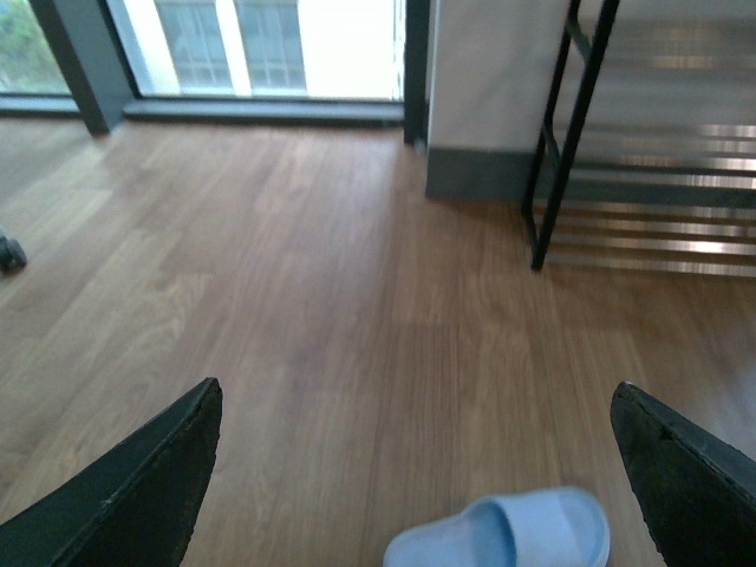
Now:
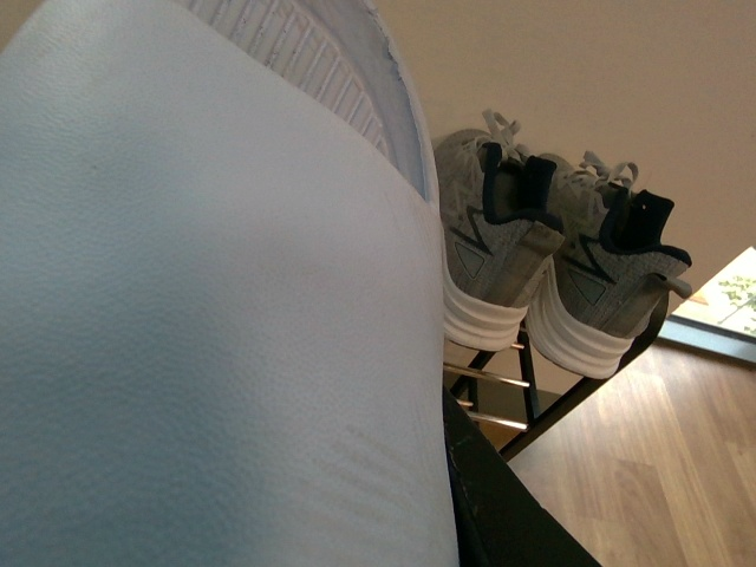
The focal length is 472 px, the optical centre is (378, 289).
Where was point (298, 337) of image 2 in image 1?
out of view
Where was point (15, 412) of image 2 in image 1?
out of view
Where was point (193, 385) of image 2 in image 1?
out of view
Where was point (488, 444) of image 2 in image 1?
on the gripper
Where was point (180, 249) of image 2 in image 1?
out of view
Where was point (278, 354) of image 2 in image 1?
out of view
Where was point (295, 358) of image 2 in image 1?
out of view
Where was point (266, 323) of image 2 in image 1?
out of view
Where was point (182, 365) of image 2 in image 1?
out of view
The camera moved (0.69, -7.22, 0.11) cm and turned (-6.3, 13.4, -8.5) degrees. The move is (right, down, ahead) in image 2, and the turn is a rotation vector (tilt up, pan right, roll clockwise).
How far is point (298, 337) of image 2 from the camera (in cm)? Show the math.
Match in image 1: out of view, so can't triangulate
Estimated depth ≈ 7.0 cm
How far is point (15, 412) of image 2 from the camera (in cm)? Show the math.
Match in image 1: out of view, so can't triangulate
Estimated depth ≈ 5.6 cm
